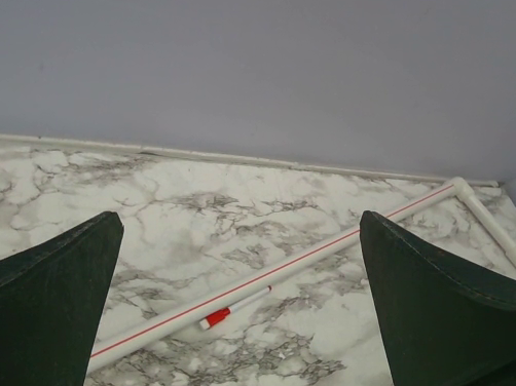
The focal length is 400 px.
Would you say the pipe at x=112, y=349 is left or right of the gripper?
Left!
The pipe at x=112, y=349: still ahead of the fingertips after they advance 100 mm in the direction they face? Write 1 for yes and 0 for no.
0
